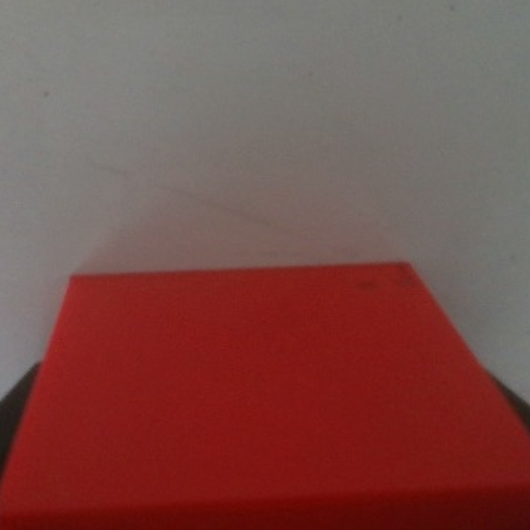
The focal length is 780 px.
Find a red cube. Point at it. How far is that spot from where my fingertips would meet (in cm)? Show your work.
Where the fingertips would meet: pixel (264, 412), depth: about 11.9 cm
Red cube: pixel (263, 399), depth: about 8.7 cm
Ahead = object depth - fingertip depth = 8.7 - 11.9 = -3.2 cm
Right of the fingertips: about -0.1 cm
Down from the fingertips: about -0.9 cm
Total distance = sqrt(ahead^2 + right^2 + down^2) = sqrt((-3.2)^2 + (-0.1)^2 + (-0.9)^2) = 3.3 cm
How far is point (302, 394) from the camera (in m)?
0.09
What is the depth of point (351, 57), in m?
0.11
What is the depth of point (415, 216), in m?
0.12
